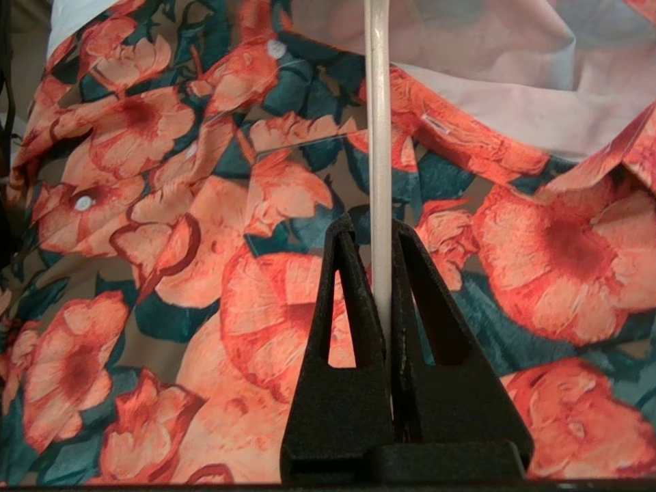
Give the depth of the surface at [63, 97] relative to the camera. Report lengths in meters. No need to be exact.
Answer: 0.40 m
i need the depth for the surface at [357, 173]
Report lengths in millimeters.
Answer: 281 mm
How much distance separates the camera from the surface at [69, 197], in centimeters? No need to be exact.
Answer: 35 cm
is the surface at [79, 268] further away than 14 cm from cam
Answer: yes
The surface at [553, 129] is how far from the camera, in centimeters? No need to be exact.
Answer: 25 cm
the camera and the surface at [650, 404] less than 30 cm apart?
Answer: yes
